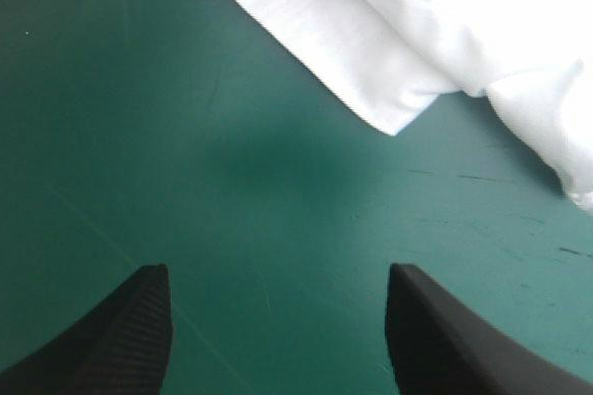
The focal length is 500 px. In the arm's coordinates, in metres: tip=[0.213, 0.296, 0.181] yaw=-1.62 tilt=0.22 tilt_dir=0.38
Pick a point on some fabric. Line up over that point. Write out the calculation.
Fabric: at (398, 28)
Where the gripper would land: (292, 208)
Error right in the image ≈ 0.037 m
Error up in the image ≈ 0.073 m
Image right, in the arm's axes = (cos(yaw), sin(yaw)) = (cos(-1.62), sin(-1.62)) = (-0.049, -0.999)
Image up, in the arm's axes = (-sin(yaw), cos(yaw)) = (0.999, -0.049)
Move = error right · image right + error up · image up = 0.037 · (-0.049, -0.999) + 0.073 · (0.999, -0.049) = (0.071, -0.041) m
New position = tip + move = (0.213, 0.296) + (0.071, -0.041) = (0.284, 0.255) m
Length of the move = √(0.071² + (-0.041)²) = 0.082 m
Already lined up (within 0.02 m)? 0.082 ≥ 0.02, so no
